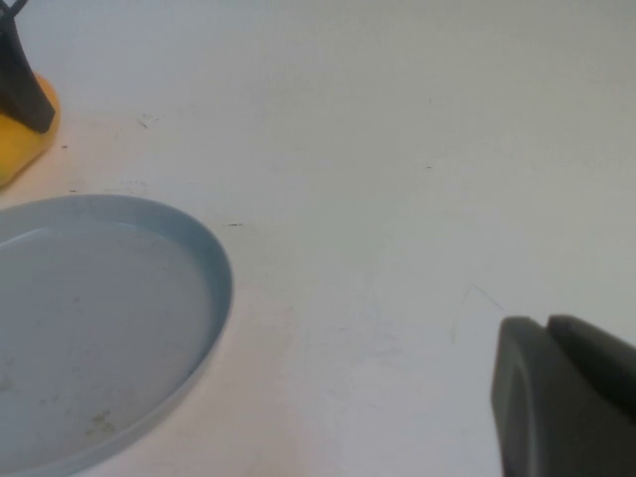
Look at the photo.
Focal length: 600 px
For point (476, 60) and point (135, 115), whose distance to the camera is larger? point (476, 60)
From this vantage point, how far off is point (166, 59), in mm? 504 mm
Tell me how far into the scene point (323, 172) sits, measured from the camera. In mm, please. 386 mm
Does the gap between the lens and point (34, 219) exceed 200 mm? yes
the depth at point (288, 249), in mm? 328 mm
Does point (161, 330) fall at a range of less than 100 mm from the camera? no
